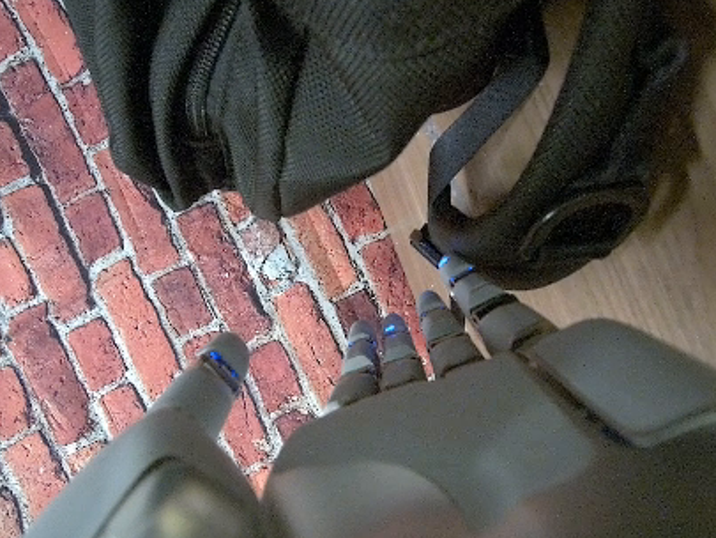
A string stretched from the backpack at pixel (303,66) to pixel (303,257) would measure 46 centimetres.
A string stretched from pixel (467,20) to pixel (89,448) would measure 65 centimetres.
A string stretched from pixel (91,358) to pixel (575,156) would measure 62 centimetres.
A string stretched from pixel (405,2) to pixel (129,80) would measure 11 centimetres.
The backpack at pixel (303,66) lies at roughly 10 centimetres from the camera.
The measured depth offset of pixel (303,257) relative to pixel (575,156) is 45 centimetres.
